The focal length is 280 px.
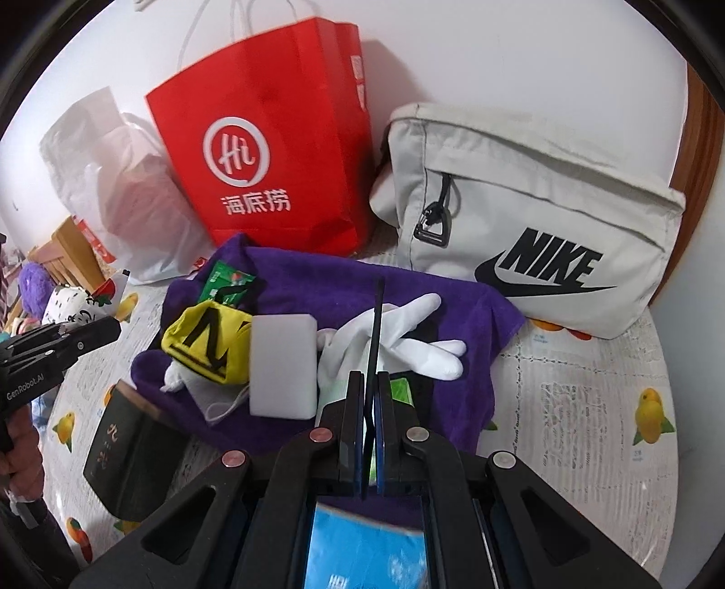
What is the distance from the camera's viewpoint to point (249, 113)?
198mm

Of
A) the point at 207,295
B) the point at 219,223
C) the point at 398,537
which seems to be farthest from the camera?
the point at 219,223

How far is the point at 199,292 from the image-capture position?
286mm

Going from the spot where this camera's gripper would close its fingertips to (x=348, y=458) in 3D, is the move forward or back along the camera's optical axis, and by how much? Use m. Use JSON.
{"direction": "back", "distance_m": 0.059}

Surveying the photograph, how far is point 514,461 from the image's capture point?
62mm

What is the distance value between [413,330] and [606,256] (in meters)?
0.197

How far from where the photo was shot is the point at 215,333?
0.244 meters

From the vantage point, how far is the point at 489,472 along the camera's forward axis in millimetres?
62

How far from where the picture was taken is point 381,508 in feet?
0.479

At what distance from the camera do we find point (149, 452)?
0.158m

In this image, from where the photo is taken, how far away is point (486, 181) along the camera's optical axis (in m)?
0.193

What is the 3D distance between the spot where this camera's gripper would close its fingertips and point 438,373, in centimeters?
10.1

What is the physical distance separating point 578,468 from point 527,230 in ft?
0.686

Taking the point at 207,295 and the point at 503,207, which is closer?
the point at 503,207

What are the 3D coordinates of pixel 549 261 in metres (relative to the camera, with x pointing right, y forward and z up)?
(0.154, 0.199, 0.040)

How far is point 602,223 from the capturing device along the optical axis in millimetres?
170

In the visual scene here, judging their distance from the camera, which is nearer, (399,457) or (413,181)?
(399,457)

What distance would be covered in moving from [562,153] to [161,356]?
0.437 m

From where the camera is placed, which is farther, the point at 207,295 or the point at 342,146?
the point at 207,295

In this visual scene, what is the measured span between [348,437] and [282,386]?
0.449 feet

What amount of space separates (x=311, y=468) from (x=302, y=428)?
0.161m

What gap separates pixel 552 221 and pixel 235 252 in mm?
337

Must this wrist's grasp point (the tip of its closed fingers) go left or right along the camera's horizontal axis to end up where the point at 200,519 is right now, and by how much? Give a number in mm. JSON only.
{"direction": "left", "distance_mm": 44}

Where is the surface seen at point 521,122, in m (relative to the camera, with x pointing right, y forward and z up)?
(0.139, 0.183, 0.169)

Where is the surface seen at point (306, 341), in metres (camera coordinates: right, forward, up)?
(-0.047, 0.206, -0.025)

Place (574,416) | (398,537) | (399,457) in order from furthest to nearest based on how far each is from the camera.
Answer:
(574,416)
(398,537)
(399,457)

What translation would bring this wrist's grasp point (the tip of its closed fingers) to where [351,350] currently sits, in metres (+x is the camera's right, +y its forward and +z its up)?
(-0.015, 0.092, 0.003)
